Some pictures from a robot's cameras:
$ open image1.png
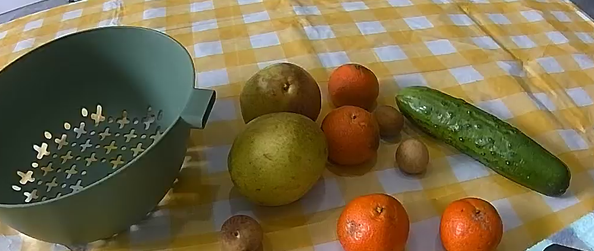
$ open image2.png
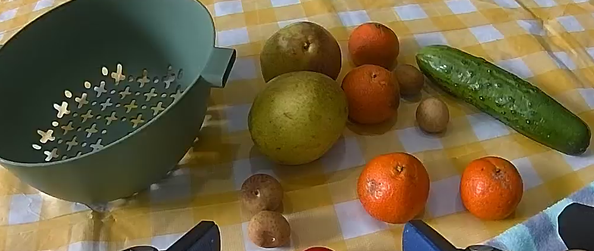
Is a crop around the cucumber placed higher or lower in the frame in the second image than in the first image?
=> higher
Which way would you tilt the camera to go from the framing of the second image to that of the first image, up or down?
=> up
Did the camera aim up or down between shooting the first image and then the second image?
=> down
